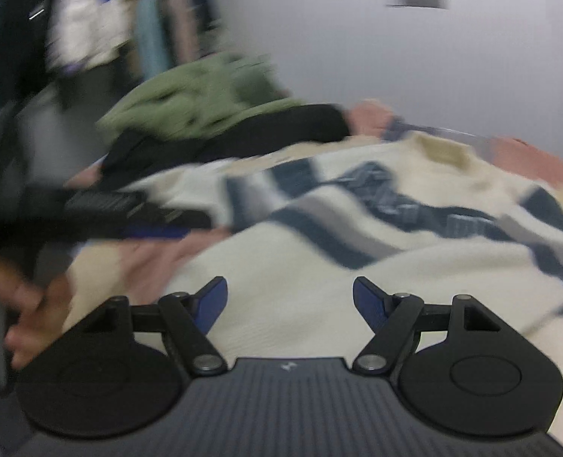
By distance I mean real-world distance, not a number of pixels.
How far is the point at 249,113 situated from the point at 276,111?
68 millimetres

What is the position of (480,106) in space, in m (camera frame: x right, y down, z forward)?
(1.072, -0.643, 1.113)

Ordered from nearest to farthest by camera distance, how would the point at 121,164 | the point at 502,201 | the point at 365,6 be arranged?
the point at 502,201 → the point at 121,164 → the point at 365,6

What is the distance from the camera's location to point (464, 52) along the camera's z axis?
1.001 meters

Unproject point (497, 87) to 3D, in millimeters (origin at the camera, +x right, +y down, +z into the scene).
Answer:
(1126, -719, 988)

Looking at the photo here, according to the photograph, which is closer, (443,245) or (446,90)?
(443,245)

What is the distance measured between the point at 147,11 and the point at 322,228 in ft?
5.328

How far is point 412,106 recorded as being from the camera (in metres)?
1.380

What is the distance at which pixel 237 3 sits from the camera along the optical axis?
157.8 cm

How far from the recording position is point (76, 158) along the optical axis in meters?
1.513

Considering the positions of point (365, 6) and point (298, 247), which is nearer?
point (298, 247)

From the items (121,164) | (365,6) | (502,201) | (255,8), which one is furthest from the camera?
(255,8)

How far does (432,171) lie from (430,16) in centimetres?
126.2

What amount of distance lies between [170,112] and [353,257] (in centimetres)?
57.2

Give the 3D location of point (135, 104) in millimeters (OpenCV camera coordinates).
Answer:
(-385, -317, 607)

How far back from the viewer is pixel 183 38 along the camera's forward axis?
4.177 ft

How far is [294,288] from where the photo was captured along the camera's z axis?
259mm

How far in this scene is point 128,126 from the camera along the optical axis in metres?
0.586

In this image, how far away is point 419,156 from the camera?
0.471m

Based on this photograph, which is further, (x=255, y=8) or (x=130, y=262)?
(x=255, y=8)

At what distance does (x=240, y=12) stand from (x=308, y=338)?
7.286ft

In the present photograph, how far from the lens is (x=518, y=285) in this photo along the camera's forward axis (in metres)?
0.205

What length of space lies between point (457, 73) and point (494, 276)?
4.673ft
